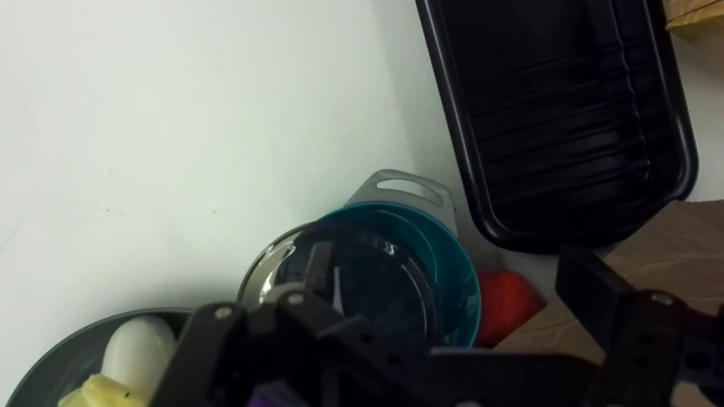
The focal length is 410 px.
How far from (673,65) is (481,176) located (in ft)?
0.468

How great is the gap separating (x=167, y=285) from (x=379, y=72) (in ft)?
0.735

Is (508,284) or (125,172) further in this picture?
(125,172)

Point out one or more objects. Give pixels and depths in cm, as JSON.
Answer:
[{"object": "lid", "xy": [371, 276], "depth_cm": 21.8}]

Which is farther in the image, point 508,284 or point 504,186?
point 504,186

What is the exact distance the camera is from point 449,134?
0.921ft

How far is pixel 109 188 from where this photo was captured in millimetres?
309

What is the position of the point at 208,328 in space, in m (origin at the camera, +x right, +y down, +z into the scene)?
(-0.038, 0.030, 0.102)

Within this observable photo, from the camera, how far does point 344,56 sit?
0.299m

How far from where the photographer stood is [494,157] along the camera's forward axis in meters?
0.301

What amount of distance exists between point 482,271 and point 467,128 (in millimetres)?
106

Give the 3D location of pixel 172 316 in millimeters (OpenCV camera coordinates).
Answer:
(-129, 76, 281)

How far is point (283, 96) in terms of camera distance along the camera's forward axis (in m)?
0.301

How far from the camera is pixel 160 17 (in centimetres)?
30.0

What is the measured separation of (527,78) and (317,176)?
16.6cm

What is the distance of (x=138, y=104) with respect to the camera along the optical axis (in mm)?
304

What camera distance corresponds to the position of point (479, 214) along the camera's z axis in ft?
0.907

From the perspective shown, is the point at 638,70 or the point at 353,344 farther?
the point at 638,70
